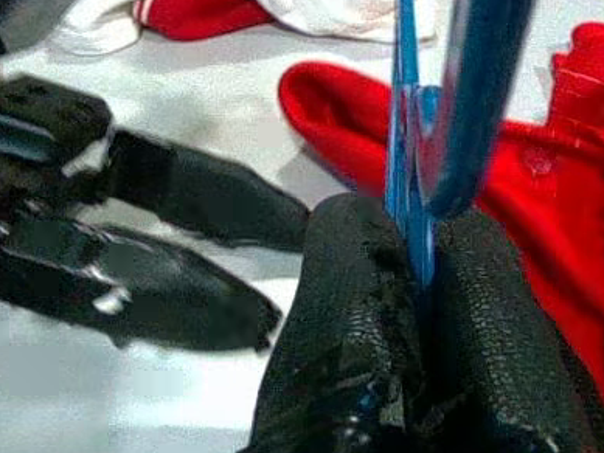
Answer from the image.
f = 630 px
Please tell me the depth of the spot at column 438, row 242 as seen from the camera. roughly 75 millimetres
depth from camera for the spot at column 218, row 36 roughly 352 millimetres
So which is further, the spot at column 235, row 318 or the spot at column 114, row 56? the spot at column 114, row 56
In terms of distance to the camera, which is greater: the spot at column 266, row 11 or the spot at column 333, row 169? the spot at column 266, row 11
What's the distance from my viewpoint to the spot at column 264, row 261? roughly 223 millimetres
